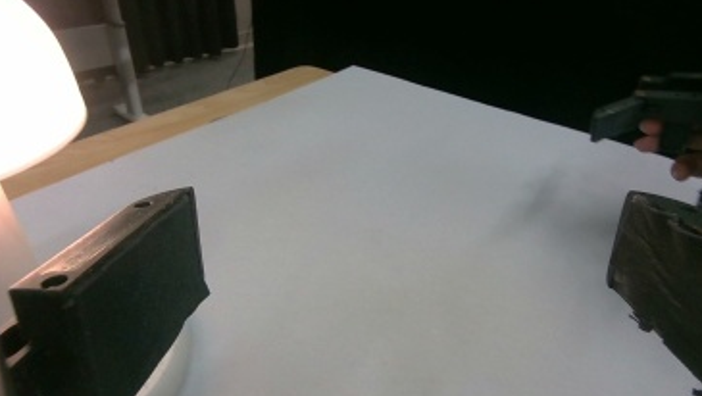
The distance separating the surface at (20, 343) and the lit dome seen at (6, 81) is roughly 93 mm.
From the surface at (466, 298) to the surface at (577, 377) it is 78 mm.
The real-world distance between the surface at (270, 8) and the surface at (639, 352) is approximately 1333 mm.
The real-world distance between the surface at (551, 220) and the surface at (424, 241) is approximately 125 mm.
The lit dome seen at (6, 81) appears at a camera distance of 121 mm.
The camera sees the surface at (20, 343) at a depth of 64 mm.
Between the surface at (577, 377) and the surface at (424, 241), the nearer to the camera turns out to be the surface at (577, 377).
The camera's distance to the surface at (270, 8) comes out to 1307 mm.
